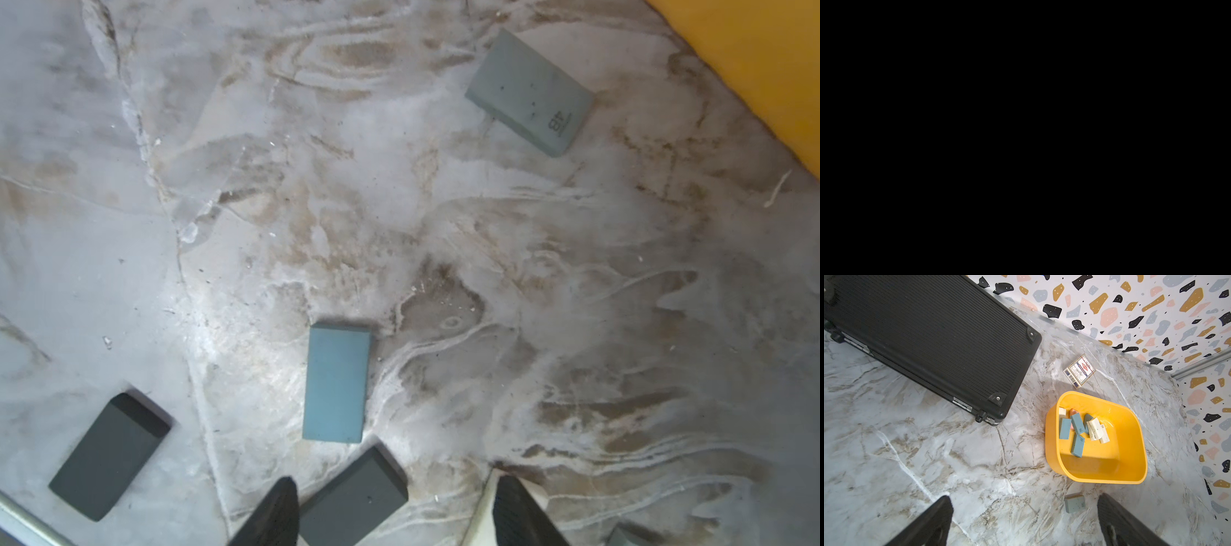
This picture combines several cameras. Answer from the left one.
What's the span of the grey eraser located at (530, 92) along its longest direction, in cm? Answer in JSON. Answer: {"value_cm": 4}
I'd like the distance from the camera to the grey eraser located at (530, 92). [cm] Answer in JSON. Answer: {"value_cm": 14}
